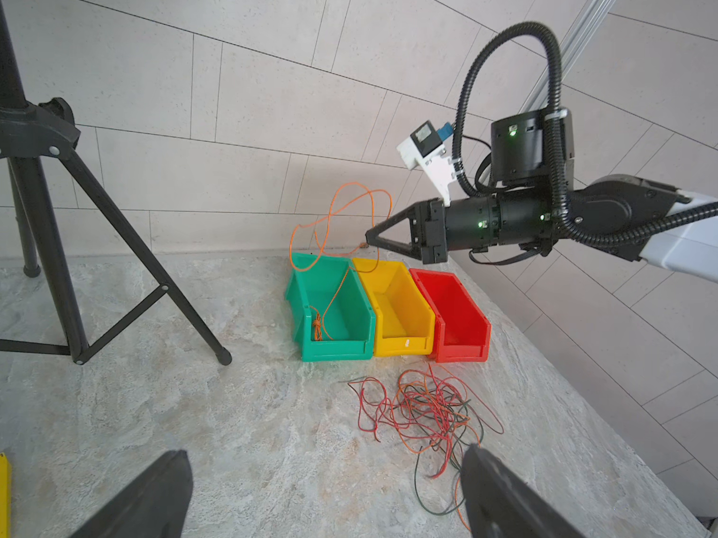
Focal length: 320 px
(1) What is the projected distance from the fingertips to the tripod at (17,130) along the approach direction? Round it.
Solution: Roughly 18cm
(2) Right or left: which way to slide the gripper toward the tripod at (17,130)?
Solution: Left
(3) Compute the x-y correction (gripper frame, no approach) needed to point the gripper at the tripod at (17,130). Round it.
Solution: Left 21cm; up 8cm
